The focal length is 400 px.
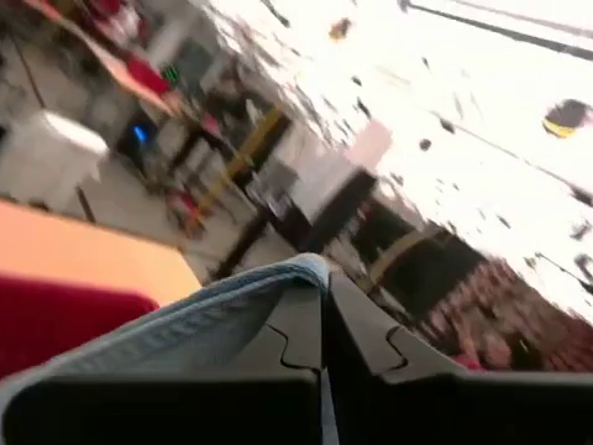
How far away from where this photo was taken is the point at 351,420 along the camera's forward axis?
0.245 feet

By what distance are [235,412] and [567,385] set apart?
0.030 metres

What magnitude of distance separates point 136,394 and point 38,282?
2.114ft

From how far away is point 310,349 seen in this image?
6.6cm

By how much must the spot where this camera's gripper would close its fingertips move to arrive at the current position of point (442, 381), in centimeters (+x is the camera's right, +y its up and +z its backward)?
(0.9, 0.3, 6.8)

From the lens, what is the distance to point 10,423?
0.117ft

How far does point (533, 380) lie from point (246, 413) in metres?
0.026

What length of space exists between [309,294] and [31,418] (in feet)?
0.200

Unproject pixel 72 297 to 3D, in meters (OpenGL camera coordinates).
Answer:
(-0.343, -0.114, -0.596)

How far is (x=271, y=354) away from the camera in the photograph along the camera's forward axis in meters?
0.063

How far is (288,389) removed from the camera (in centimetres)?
3.5

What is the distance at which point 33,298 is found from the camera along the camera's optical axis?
0.560 m

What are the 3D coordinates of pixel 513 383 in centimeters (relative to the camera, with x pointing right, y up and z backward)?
(1.9, -1.4, -3.6)

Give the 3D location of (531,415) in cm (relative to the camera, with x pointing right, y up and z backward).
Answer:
(2.1, -1.7, -3.6)

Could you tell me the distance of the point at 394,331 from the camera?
0.237ft

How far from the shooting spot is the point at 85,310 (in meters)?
0.621

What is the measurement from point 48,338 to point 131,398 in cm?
69.7

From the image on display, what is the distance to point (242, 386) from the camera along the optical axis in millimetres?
35
